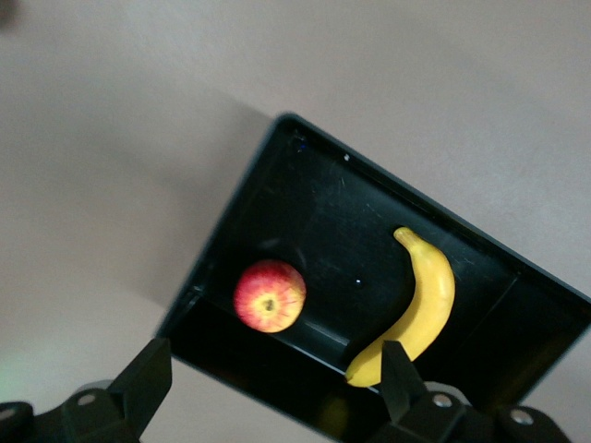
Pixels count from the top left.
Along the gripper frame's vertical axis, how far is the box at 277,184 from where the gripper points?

up: 8.7 cm

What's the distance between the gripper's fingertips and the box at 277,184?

24.6 cm

